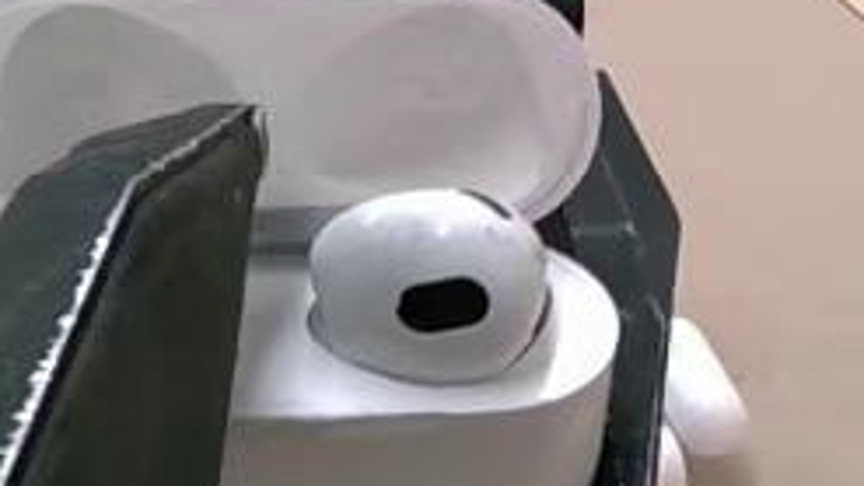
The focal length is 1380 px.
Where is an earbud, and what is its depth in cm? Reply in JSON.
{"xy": [428, 277], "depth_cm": 10.3}
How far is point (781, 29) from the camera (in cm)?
63.3
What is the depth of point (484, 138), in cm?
12.2
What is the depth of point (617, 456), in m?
0.122
